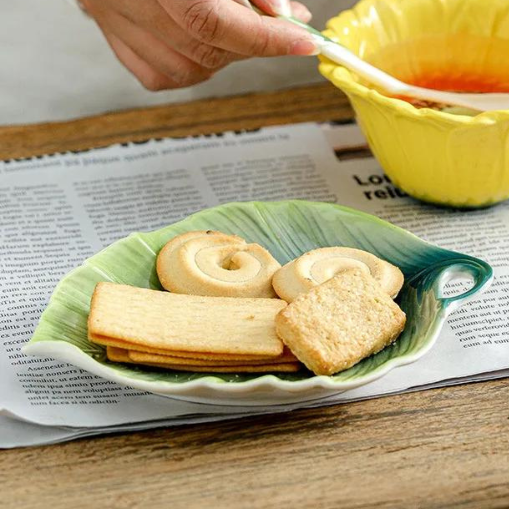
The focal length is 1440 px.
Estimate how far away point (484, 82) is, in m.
0.688
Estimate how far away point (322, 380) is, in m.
0.507
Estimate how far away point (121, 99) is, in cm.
80.0
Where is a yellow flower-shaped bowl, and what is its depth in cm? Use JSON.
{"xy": [468, 63], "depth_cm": 69.2}
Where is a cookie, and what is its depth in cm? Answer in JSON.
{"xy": [184, 320], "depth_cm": 52.9}
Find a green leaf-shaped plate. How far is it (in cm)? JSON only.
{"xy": [284, 247], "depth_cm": 59.4}
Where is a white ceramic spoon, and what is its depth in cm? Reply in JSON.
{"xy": [395, 83], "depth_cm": 65.5}
